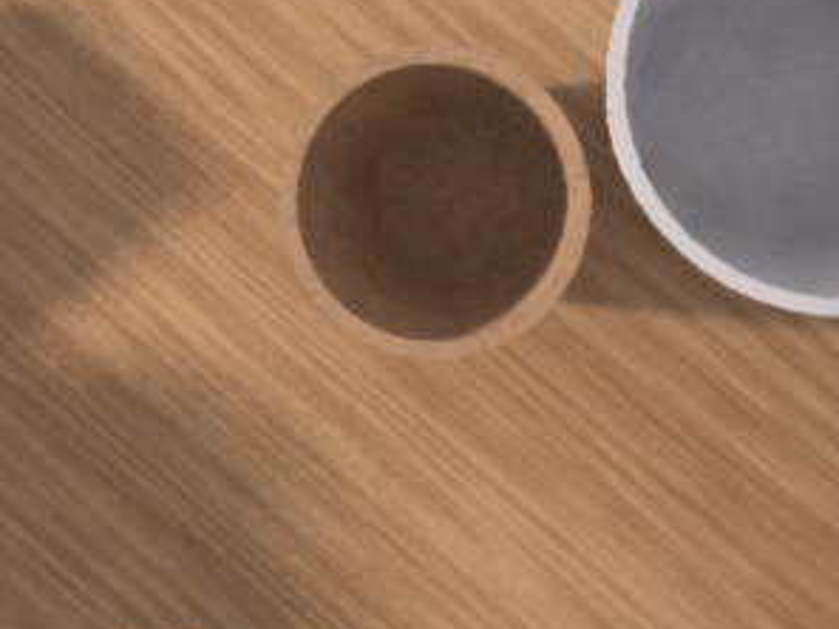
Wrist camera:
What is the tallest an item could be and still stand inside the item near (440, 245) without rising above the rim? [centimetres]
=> about 4.2 centimeters
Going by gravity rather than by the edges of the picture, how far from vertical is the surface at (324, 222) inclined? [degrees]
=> about 5 degrees
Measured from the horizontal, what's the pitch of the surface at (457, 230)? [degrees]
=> about 0 degrees
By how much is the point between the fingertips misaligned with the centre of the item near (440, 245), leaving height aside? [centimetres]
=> about 5.3 centimeters
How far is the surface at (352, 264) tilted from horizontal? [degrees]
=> about 84 degrees
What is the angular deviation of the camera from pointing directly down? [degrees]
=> about 13 degrees
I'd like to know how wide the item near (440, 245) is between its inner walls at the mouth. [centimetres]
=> about 4.6 centimeters
